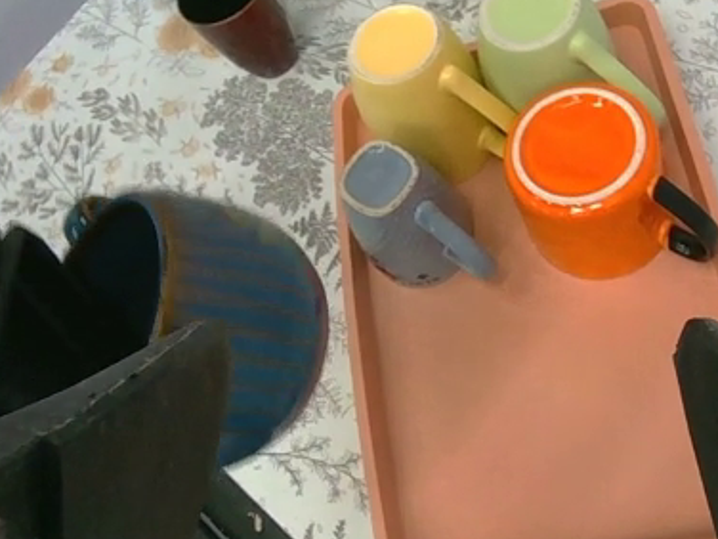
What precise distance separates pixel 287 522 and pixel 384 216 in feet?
0.664

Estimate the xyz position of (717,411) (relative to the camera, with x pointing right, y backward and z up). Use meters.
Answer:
(0.056, -0.125, -0.022)

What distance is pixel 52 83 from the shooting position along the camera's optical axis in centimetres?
74.3

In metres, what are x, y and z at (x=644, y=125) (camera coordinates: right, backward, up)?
(0.147, -0.408, 0.074)

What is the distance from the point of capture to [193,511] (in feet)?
0.447

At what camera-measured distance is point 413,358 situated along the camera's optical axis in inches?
19.88

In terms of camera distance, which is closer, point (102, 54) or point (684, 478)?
point (684, 478)

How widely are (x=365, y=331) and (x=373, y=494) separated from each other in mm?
99

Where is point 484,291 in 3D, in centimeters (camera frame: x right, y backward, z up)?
(7.8, -50.4, -1.3)

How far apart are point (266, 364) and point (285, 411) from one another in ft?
0.064

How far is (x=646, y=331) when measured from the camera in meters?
0.457

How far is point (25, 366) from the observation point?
242 millimetres

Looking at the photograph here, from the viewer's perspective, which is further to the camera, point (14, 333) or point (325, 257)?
point (325, 257)

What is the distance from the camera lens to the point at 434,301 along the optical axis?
514mm

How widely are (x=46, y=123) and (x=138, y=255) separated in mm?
511

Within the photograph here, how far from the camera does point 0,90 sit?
2.670 feet

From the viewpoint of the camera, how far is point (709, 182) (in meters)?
0.453

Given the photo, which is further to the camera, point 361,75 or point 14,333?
point 361,75

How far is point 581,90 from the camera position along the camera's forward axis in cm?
42.8

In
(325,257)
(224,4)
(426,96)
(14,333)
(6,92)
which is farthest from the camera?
(6,92)

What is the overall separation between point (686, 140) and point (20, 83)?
577 millimetres

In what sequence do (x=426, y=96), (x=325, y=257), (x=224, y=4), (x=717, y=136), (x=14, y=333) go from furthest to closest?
(x=224, y=4) > (x=325, y=257) > (x=717, y=136) > (x=426, y=96) > (x=14, y=333)

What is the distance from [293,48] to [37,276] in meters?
0.419
